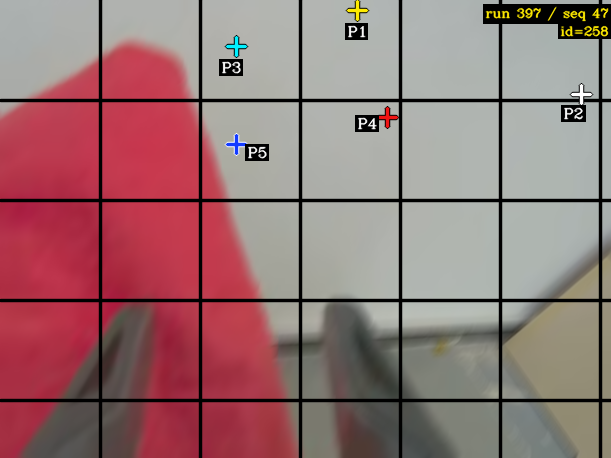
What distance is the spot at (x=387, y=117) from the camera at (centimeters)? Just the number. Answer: 51.4
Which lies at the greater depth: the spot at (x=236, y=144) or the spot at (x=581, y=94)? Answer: spot at (x=581, y=94)
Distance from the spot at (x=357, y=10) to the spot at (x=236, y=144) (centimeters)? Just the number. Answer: 13.0
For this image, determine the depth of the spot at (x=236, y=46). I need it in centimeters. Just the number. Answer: 41.5
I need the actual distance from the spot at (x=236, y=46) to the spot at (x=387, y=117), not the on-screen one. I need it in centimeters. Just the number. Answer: 15.7
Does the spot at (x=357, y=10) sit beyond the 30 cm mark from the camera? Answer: yes
